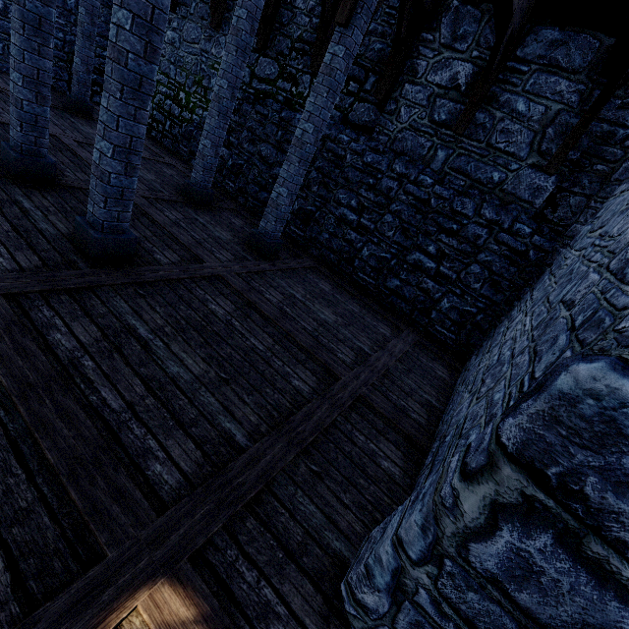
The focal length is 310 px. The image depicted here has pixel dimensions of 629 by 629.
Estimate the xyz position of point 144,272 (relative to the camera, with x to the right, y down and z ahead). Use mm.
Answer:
(-2327, -573, 4316)

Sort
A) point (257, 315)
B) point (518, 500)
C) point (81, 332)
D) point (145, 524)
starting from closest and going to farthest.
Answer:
point (518, 500) < point (145, 524) < point (81, 332) < point (257, 315)

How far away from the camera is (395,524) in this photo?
6.17ft

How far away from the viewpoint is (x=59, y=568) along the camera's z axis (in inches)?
67.7

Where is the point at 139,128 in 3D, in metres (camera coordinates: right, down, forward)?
(-2.01, -2.14, 3.61)

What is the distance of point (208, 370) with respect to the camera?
134 inches

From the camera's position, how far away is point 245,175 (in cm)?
935

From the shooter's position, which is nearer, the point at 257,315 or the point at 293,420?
the point at 293,420

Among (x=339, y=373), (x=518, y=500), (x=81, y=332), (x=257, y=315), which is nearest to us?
(x=518, y=500)

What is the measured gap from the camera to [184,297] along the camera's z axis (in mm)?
4309

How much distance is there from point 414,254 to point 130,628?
7.04 meters

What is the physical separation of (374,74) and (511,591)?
920 cm

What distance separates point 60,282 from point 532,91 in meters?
8.27

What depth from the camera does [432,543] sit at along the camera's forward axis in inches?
60.3

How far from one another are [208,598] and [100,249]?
3926 millimetres

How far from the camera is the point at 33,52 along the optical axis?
4316mm

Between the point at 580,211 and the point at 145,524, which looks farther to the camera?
the point at 580,211

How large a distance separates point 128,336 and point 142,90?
2.67 metres

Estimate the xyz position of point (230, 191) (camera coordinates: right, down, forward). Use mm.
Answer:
(-2580, -3787, 9656)

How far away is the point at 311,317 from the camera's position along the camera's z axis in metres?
5.47

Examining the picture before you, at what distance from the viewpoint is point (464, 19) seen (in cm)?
627

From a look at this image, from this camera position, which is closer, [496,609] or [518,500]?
[518,500]

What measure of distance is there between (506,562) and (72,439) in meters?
2.70
